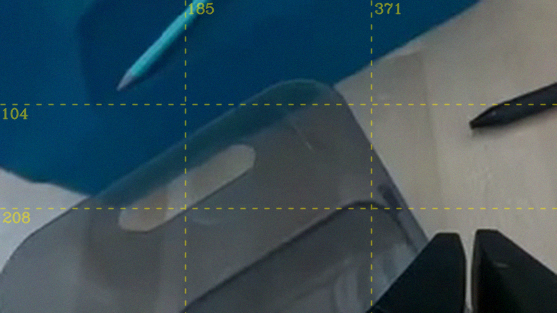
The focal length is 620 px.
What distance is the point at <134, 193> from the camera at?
About 0.240 m.
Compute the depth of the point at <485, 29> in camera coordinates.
Close to 0.293 m.
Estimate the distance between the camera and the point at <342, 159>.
The depth is 0.248 m.
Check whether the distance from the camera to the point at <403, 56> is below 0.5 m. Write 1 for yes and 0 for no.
1
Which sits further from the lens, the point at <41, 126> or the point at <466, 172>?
That's the point at <41, 126>.
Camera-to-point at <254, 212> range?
Approximately 0.267 m.
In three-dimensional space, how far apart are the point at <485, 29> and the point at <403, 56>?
Around 0.043 m, point to point.
